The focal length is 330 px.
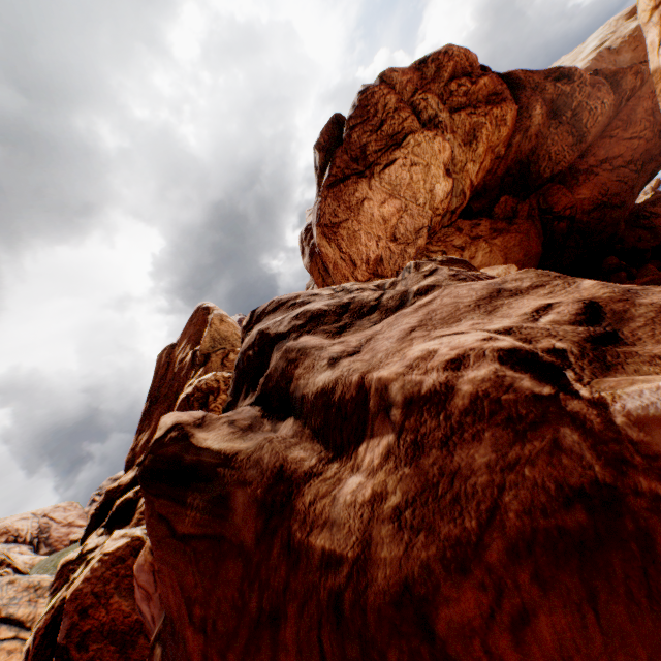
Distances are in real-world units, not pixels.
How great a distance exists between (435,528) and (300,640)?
298 cm

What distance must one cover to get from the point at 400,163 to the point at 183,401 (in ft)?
78.4

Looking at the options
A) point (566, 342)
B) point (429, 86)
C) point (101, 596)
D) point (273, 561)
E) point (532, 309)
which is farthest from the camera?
point (429, 86)

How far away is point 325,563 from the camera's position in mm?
4715

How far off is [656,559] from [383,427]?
311cm

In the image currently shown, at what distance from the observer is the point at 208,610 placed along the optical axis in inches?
231

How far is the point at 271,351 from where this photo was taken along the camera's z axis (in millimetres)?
10508

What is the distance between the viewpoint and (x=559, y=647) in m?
3.10

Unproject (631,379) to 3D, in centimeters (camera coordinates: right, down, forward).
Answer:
(330, 54, 362)

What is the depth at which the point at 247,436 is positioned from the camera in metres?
7.69

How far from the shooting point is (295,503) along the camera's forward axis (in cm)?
552

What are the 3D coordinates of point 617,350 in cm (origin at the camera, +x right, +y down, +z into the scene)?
(361, 25, 416)

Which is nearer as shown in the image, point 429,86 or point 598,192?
point 429,86

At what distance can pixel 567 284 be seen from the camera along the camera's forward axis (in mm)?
6742

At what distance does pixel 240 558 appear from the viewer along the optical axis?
235 inches

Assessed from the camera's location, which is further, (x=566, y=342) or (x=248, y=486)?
(x=248, y=486)

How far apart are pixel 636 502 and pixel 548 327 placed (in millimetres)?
2491

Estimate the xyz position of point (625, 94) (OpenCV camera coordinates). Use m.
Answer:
(26.03, -20.83, 29.17)

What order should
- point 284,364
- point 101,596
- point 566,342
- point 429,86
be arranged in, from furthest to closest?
point 429,86 → point 101,596 → point 284,364 → point 566,342

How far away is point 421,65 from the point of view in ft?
89.2

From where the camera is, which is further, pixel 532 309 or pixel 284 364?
pixel 284 364

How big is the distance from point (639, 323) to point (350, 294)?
871cm

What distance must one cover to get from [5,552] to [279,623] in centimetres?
9984
